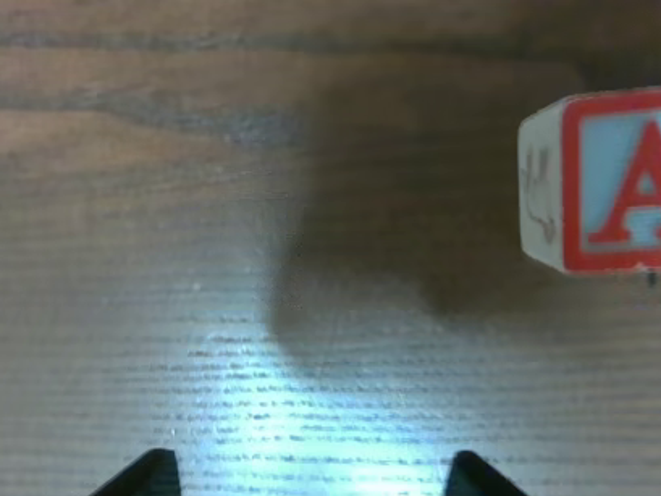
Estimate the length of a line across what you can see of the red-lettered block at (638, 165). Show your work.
True size: about 3.0 cm
Edges: (636, 90), (641, 270)
Apparent size = sqrt((641 - 636)^2 + (270 - 90)^2) = 180 px
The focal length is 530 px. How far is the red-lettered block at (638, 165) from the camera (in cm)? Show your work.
Distance = focal length * true size / apparent size = 530 * 3.0 / 180 = 8.8 cm
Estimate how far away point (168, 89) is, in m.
0.127
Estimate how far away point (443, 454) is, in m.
0.133
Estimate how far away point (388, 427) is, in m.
0.133
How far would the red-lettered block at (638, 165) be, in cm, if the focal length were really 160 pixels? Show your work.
Distance = focal length * true size / apparent size = 160 * 3.0 / 180 = 2.7 cm
